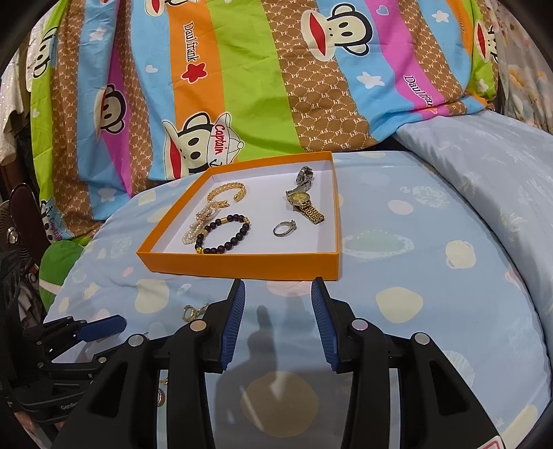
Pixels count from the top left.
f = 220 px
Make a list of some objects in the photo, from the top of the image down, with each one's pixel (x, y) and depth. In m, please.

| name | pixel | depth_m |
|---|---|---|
| gold bracelet | [239, 195] | 0.295 |
| gold wristwatch | [300, 200] | 0.239 |
| pearl bracelet | [209, 211] | 0.270 |
| black bead bracelet | [233, 241] | 0.221 |
| orange box | [281, 243] | 0.212 |
| gold earring | [190, 313] | 0.166 |

